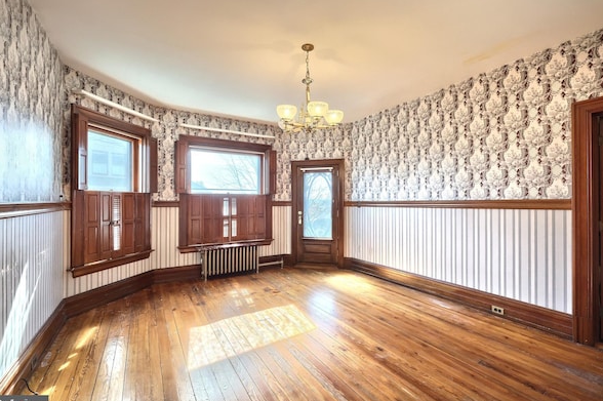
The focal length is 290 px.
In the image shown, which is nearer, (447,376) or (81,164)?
(447,376)

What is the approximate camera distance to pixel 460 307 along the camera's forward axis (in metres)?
3.40

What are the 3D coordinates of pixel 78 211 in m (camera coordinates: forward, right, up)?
(3.28, -2.49, -0.13)

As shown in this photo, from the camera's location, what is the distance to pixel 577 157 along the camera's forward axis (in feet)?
8.40

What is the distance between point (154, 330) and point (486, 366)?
2.88 m

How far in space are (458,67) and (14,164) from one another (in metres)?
4.00

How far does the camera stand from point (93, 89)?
3.52m

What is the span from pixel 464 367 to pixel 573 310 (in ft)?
4.37

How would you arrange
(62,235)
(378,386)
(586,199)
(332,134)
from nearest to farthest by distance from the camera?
(378,386), (586,199), (62,235), (332,134)

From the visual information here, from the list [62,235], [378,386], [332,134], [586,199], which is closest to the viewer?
[378,386]

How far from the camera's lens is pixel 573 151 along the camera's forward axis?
8.47 ft

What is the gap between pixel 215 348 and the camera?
2482 mm

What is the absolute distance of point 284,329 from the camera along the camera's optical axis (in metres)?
2.83

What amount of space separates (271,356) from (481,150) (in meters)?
3.14

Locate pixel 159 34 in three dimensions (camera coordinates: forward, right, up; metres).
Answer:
(2.55, -1.24, 1.45)

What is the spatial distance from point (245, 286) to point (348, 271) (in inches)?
75.2

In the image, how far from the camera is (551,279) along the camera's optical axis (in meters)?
2.75

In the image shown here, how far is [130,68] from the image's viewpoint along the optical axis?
320cm

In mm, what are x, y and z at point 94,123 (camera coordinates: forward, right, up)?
(3537, -2491, 929)

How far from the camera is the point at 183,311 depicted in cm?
335

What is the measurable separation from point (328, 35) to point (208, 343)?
2.90 metres

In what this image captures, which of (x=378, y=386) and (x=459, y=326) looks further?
(x=459, y=326)

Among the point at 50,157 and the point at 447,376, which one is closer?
the point at 447,376
